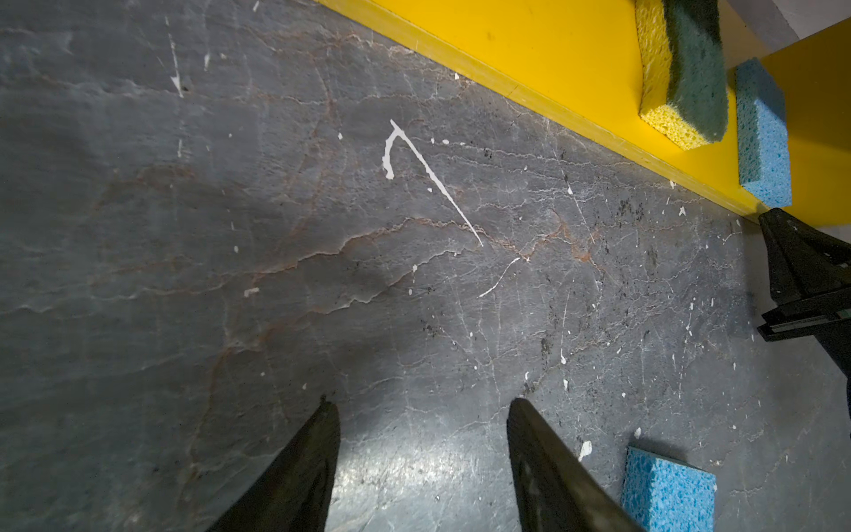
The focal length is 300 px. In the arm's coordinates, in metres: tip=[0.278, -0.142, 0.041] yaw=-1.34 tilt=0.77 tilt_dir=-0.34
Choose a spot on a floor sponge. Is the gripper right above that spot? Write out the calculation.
Floor sponge: pixel (684, 98)
Going straight down, the gripper lands at: (390, 397)
Gap right in the picture ≈ 0.181 m
Gap up in the picture ≈ 0.157 m
Picture right, in the arm's axes = (cos(yaw), sin(yaw)) = (cos(-1.34), sin(-1.34)) = (0.229, -0.973)
Picture up, in the arm's axes = (-sin(yaw), cos(yaw)) = (0.973, 0.229)
Move = gap right * picture right + gap up * picture up = 0.181 * (0.229, -0.973) + 0.157 * (0.973, 0.229) = (0.194, -0.140) m
Target = tip + move = (0.278, -0.142) + (0.194, -0.140) = (0.472, -0.282) m
Distance to move = sqrt(0.194^2 + (-0.140)^2) = 0.239 m
Lined up (within 0.02 m)? 0.239 >= 0.02, so no
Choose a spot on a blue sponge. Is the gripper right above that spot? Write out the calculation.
Blue sponge: pixel (669, 492)
Going straight down, the gripper lands at: (390, 397)
Gap right in the picture ≈ 0.172 m
Gap up in the picture ≈ -0.068 m
Picture right, in the arm's axes = (cos(yaw), sin(yaw)) = (cos(-1.34), sin(-1.34)) = (0.229, -0.973)
Picture up, in the arm's axes = (-sin(yaw), cos(yaw)) = (0.973, 0.229)
Move = gap right * picture right + gap up * picture up = 0.172 * (0.229, -0.973) + (-0.068) * (0.973, 0.229) = (-0.027, -0.183) m
Target = tip + move = (0.278, -0.142) + (-0.027, -0.183) = (0.251, -0.325) m
Distance to move = sqrt((-0.027)^2 + (-0.183)^2) = 0.185 m
Lined up (within 0.02 m)? 0.185 >= 0.02, so no
